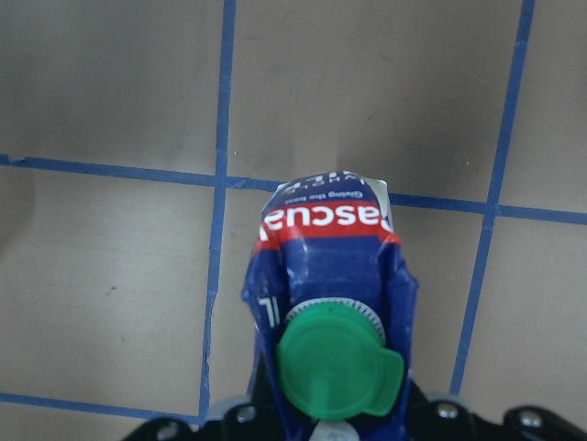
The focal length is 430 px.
1. Measure how far the point at (508, 193) and the green cap at (334, 363) are from each other. Give it in cm. Tell me briefly.
Somewhere around 31.1 centimetres.
2. Find the depth of the green cap at (334, 363). Give it in cm. Answer in a sentence.
The depth is 11.7 centimetres.
3. the point at (348, 80) or the point at (364, 317) nearer to camera
Answer in a sentence.
The nearer one is the point at (364, 317).
4. Is the distance from the camera to the point at (508, 193) smaller than the distance from the camera to the point at (376, 322)? Return a boolean.
False
